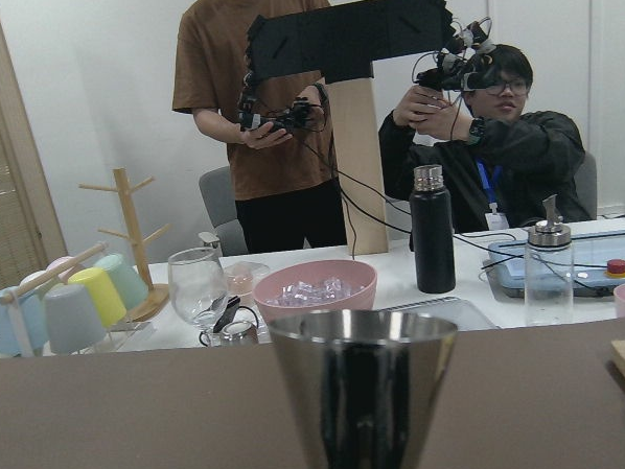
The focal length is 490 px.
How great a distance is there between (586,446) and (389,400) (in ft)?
0.966

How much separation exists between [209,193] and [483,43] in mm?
1427

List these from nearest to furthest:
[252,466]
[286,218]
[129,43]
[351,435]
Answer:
[351,435], [252,466], [286,218], [129,43]

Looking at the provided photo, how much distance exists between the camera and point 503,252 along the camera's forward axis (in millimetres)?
945

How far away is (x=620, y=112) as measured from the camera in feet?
7.170

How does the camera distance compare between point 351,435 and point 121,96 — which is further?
point 121,96

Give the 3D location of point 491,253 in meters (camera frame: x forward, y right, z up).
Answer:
(0.957, 0.354, -0.037)

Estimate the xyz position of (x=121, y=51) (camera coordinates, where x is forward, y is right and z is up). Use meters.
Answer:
(2.411, -0.935, 0.897)

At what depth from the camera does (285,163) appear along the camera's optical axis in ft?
4.947

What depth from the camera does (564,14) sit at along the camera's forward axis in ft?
6.981

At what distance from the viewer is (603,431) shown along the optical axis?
350mm

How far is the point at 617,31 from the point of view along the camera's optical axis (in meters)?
2.101

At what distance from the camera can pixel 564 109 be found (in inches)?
87.84

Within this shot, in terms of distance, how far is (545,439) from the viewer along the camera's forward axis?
1.155 ft

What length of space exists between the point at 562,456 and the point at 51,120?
2.777m

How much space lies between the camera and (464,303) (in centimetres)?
73.9

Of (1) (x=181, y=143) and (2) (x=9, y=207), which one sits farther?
(1) (x=181, y=143)

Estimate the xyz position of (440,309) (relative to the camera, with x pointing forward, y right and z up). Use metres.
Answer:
(0.734, 0.194, -0.114)

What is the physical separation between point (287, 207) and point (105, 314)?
2.880ft

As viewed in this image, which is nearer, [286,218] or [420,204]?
[420,204]

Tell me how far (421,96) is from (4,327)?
884 millimetres

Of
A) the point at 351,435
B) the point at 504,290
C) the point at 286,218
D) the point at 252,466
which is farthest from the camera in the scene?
the point at 286,218

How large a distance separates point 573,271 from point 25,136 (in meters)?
2.057
